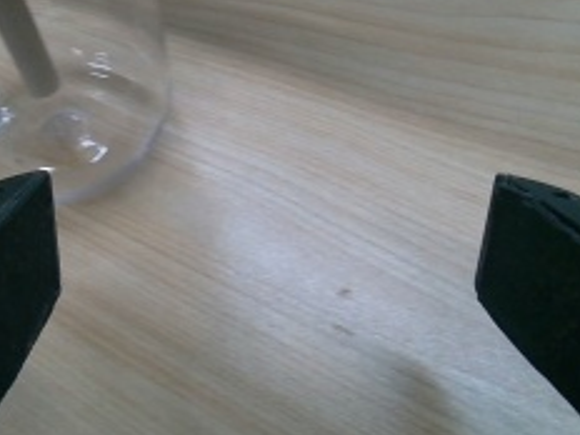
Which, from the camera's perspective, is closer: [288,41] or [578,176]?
[578,176]

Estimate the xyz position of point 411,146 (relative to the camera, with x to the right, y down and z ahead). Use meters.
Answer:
(0.034, -0.020, 0.159)

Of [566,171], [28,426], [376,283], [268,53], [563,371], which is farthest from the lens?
[268,53]

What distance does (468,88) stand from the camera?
172 millimetres

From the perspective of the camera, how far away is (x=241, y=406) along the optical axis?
118 millimetres

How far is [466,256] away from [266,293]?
50 millimetres

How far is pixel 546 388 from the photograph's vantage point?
12.3cm

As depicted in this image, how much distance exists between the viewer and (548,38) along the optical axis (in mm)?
185

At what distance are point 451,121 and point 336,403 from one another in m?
0.090

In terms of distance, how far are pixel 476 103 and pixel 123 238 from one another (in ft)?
0.362

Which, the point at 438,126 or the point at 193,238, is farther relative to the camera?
the point at 438,126

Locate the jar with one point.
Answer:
(8, 36)

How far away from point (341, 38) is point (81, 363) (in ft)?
0.429

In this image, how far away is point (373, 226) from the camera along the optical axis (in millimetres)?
144

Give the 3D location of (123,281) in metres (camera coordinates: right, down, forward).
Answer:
(-0.042, 0.016, 0.133)

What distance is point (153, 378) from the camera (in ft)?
0.395

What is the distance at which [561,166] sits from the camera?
0.510ft

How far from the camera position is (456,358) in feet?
0.411
